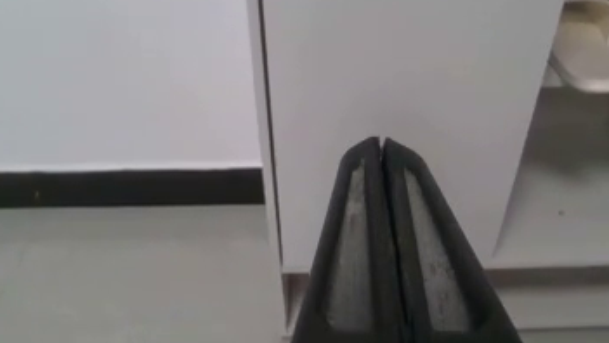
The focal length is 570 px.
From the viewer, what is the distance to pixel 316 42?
15.29 inches

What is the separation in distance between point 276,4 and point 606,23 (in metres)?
0.328

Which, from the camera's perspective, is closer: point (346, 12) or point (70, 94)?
point (346, 12)

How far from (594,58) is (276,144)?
27.9cm

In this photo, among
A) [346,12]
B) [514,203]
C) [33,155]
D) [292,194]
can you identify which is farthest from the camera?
[33,155]

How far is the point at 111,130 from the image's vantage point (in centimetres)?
69.6

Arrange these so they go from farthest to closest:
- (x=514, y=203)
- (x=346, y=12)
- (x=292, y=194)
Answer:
(x=514, y=203) > (x=292, y=194) > (x=346, y=12)

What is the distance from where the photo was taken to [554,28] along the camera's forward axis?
383mm

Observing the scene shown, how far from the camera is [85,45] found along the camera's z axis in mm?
634

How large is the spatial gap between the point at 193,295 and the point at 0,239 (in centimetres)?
26.6

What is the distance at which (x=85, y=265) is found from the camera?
694 mm

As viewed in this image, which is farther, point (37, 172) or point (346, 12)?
point (37, 172)

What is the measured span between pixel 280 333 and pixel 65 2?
41.9cm

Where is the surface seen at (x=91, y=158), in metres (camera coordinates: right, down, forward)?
(-0.265, -0.016, 0.719)

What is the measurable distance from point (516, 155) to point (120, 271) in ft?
1.556

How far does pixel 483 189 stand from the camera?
47.8 cm

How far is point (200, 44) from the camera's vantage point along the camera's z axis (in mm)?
631

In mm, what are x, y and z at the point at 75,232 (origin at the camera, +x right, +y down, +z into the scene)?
(-289, 78, 729)

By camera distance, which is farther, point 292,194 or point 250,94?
point 250,94

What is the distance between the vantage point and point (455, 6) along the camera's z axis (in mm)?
374

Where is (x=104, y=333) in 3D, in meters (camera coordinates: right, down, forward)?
(-0.219, 0.178, 0.629)

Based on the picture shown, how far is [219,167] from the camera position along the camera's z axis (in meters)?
0.725

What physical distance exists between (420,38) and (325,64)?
6.8cm
